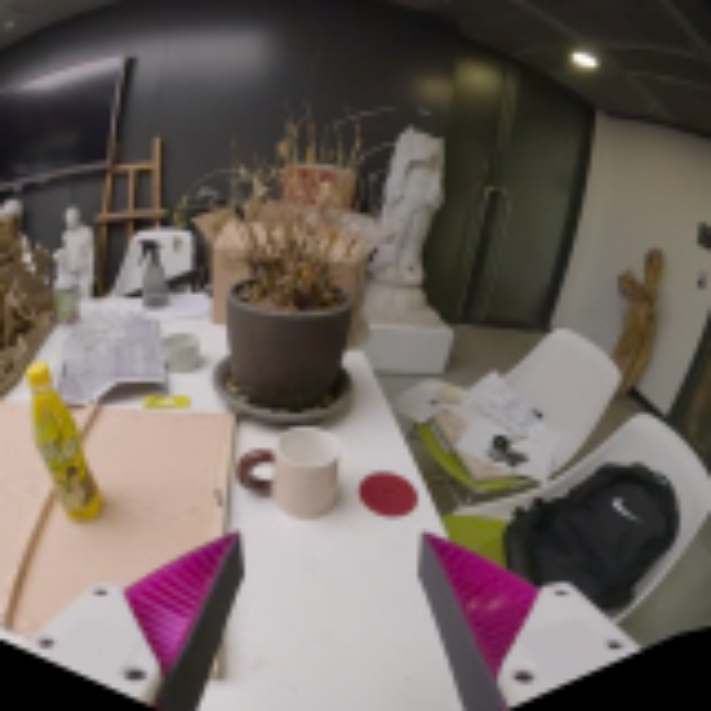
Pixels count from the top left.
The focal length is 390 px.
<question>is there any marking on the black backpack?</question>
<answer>yes, it has a white nike swoosh logo on it.</answer>
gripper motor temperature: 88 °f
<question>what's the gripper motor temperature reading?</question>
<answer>88 °f</answer>
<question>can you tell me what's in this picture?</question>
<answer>a gripper with pink-lined fingers reaches over a white table holding a mug, a yellow bottle, a red disc and a potted dried plant, with statues behind and a backpack on a white chair to the right.</answer>
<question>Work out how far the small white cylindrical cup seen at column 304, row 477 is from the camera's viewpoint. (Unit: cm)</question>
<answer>Around 46.8 cm</answer>
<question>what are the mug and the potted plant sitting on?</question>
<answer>they're sitting on a white table.</answer>
